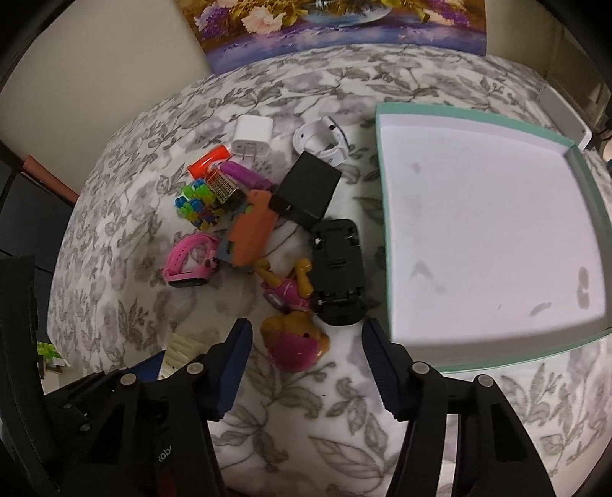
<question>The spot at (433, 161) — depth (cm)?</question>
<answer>Approx. 17.9 centimetres.</answer>
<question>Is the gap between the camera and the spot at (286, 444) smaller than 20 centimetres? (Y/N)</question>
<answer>Y.</answer>
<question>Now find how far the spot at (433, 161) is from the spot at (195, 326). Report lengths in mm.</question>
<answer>Approx. 267 millimetres.</answer>
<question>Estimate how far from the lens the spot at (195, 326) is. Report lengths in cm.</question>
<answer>Approx. 19.4 centimetres.</answer>
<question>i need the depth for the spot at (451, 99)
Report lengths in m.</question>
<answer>Approx. 0.198 metres.</answer>
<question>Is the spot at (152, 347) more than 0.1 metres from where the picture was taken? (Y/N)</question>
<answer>Y.</answer>
